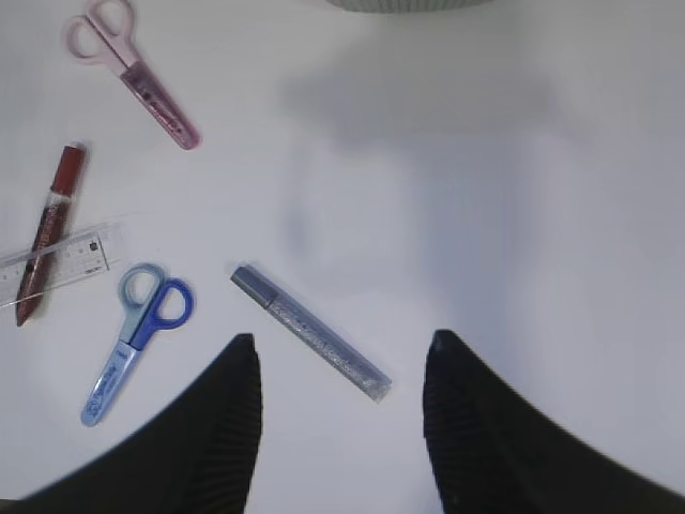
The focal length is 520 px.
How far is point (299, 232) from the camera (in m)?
0.358
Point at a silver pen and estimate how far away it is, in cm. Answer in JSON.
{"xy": [298, 320], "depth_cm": 35.1}
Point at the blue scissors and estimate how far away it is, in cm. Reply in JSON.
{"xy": [143, 321], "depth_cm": 36.8}
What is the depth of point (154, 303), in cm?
36.7
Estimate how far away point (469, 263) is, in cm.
34.5
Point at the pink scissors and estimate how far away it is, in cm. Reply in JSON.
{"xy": [118, 54], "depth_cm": 36.5}
